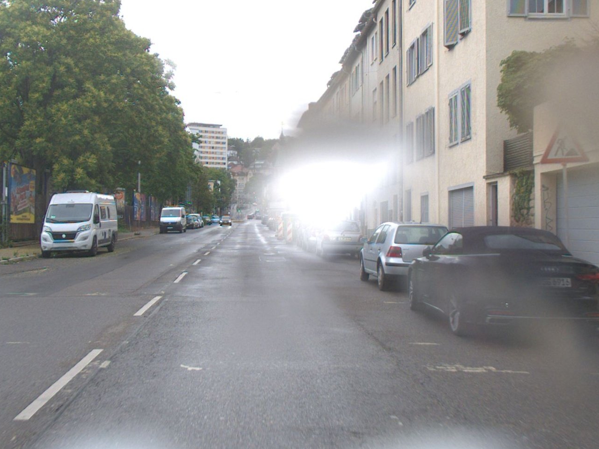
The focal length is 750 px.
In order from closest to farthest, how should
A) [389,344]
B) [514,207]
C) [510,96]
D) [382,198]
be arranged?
[389,344]
[510,96]
[514,207]
[382,198]

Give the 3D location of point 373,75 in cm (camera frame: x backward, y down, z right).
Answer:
(-4560, -858, 450)

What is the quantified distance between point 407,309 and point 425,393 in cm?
583

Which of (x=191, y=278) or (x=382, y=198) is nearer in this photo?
(x=191, y=278)

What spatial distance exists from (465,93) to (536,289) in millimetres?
18224

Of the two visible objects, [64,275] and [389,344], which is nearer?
[389,344]

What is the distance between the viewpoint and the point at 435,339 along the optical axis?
9.55m

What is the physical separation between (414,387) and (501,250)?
315 cm

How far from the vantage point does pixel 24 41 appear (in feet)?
104

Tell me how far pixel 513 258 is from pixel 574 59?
40.4ft

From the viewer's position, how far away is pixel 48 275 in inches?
751

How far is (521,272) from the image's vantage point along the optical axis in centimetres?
925

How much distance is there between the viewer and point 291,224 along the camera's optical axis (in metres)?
43.7

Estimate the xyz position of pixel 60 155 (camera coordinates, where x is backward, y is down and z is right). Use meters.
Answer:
(-33.38, -2.96, -10.79)

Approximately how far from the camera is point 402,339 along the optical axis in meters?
9.47

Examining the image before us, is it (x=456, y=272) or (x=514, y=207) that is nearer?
(x=456, y=272)

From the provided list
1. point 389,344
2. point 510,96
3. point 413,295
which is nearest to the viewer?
point 389,344

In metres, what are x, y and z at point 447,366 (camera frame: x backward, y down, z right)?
(-8.00, 1.42, 1.55)

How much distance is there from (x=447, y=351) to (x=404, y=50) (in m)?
29.6

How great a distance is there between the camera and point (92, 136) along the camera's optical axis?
3345 centimetres

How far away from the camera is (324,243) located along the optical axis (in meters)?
28.6

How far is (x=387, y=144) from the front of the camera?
40514mm

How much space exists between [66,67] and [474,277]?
2765 cm
